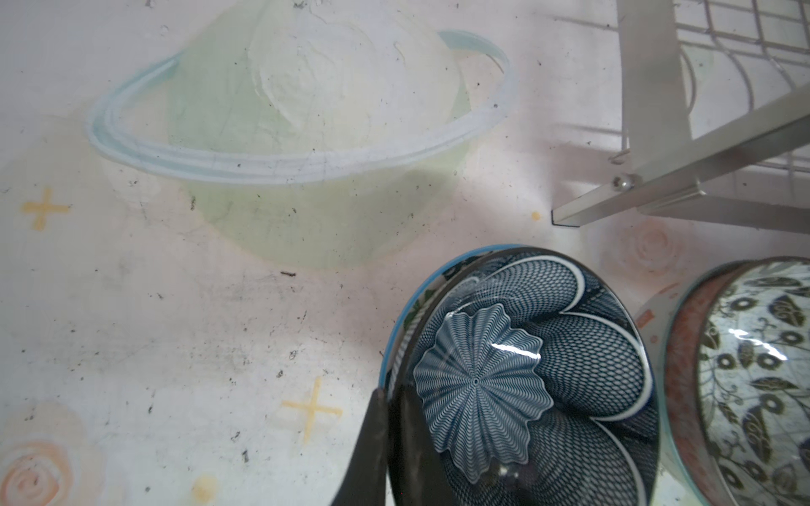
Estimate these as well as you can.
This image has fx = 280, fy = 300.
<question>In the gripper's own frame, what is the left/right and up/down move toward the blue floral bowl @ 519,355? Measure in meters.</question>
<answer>right by 0.064, down by 0.023</answer>
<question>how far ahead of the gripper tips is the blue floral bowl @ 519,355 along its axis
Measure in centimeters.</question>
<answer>4.2</answer>
